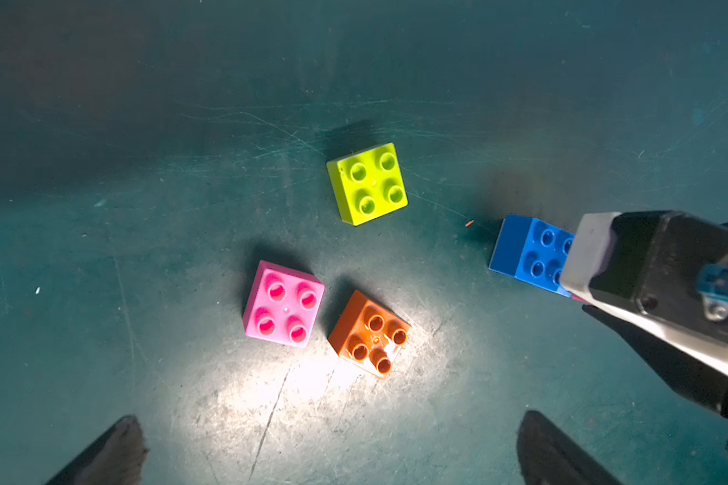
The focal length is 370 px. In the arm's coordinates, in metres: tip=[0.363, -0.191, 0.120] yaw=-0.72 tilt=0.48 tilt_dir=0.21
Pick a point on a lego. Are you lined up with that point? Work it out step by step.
Lego: at (287, 292)
Where the gripper would land: (279, 290)
Offset right in the picture ≈ 0.004 m
Offset up in the picture ≈ -0.002 m
Picture right, in the arm's axes = (cos(yaw), sin(yaw)) = (cos(-0.72), sin(-0.72)) = (0.752, -0.659)
Picture up, in the arm's axes = (-sin(yaw), cos(yaw)) = (0.659, 0.752)
Move = offset right * picture right + offset up * picture up = 0.004 * (0.752, -0.659) + (-0.002) * (0.659, 0.752) = (0.002, -0.004) m
Target = tip + move = (0.363, -0.191) + (0.002, -0.004) = (0.365, -0.195) m
Length of the move = sqrt(0.002^2 + (-0.004)^2) = 0.004 m
Lined up (within 0.02 m)? 0.004 < 0.02, so yes
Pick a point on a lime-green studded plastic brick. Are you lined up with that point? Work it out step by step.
Lime-green studded plastic brick: at (364, 176)
Where the gripper would land: (279, 290)
Offset right in the picture ≈ 0.042 m
Offset up in the picture ≈ 0.050 m
Picture right, in the arm's axes = (cos(yaw), sin(yaw)) = (cos(-0.72), sin(-0.72)) = (0.752, -0.659)
Picture up, in the arm's axes = (-sin(yaw), cos(yaw)) = (0.659, 0.752)
Move = offset right * picture right + offset up * picture up = 0.042 * (0.752, -0.659) + 0.050 * (0.659, 0.752) = (0.065, 0.010) m
Target = tip + move = (0.363, -0.191) + (0.065, 0.010) = (0.428, -0.181) m
Length of the move = sqrt(0.065^2 + 0.010^2) = 0.066 m
Lined up (within 0.02 m)? 0.066 >= 0.02, so no
